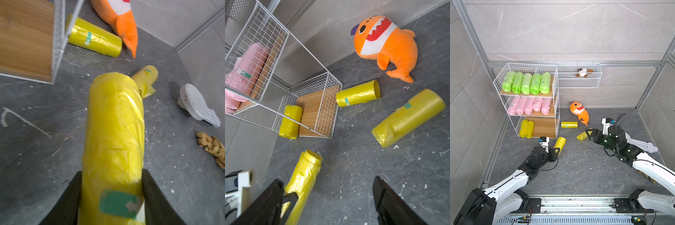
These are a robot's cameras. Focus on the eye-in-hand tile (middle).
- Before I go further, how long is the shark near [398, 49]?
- About 19.1 centimetres.
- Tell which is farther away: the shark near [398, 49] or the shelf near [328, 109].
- The shelf is the more distant one.
